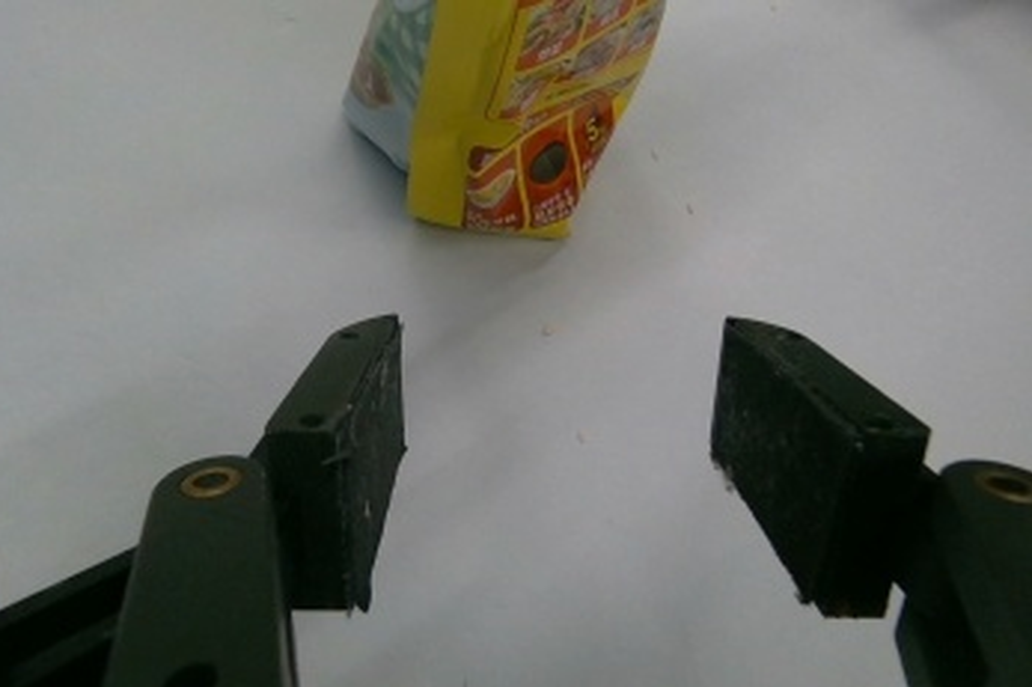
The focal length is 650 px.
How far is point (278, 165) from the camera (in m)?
0.18
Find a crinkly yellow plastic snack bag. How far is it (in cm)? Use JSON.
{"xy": [495, 81], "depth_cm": 11.6}
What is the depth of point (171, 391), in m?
0.15
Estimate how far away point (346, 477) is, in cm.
7.5
